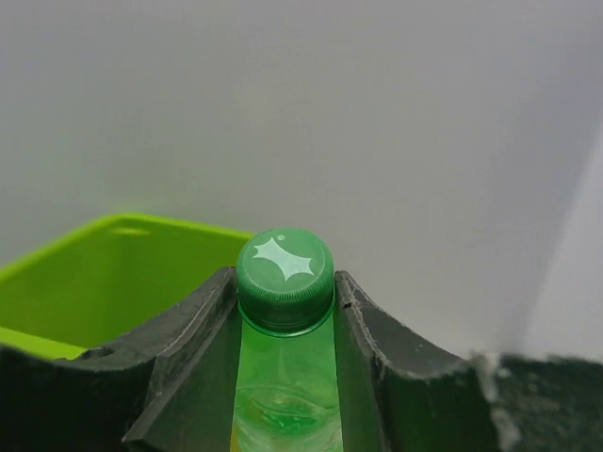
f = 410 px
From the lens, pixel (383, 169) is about 702 mm away.
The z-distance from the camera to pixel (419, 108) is 670 mm.
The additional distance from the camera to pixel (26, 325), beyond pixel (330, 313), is 341 mm.
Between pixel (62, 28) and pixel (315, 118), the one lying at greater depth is pixel (315, 118).
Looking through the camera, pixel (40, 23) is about 489 mm away.
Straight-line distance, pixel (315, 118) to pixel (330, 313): 543 mm.
